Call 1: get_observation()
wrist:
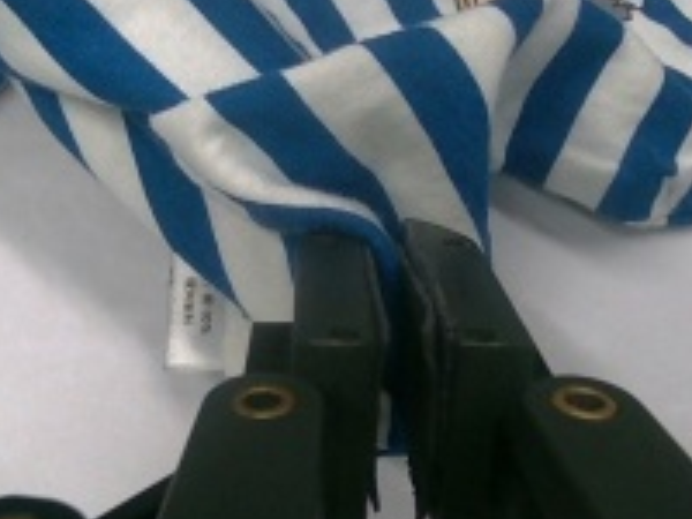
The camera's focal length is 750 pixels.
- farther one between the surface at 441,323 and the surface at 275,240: surface at 275,240
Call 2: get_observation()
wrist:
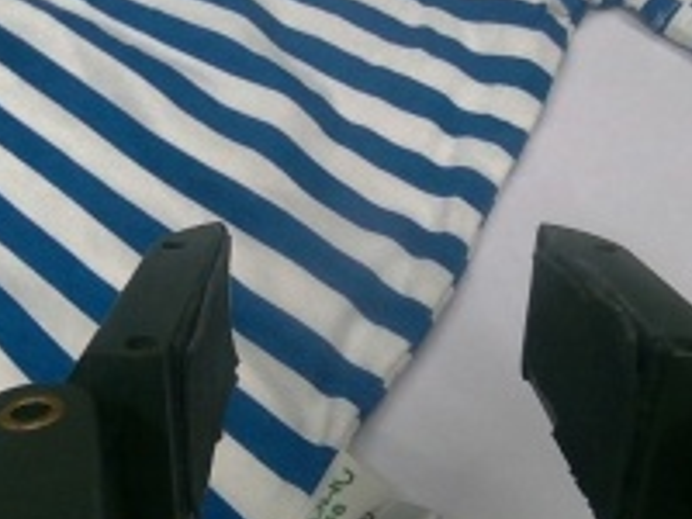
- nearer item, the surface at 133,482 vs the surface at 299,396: surface at 133,482
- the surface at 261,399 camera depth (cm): 14.7
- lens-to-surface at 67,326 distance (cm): 15.6
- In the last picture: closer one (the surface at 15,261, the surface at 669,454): surface at 669,454
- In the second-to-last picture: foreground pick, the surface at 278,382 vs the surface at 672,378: surface at 278,382
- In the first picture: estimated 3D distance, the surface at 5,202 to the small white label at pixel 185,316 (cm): 5.1
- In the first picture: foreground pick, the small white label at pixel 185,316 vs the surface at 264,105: surface at 264,105
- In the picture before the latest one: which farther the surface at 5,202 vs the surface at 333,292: surface at 5,202
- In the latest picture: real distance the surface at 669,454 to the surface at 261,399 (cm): 8.7
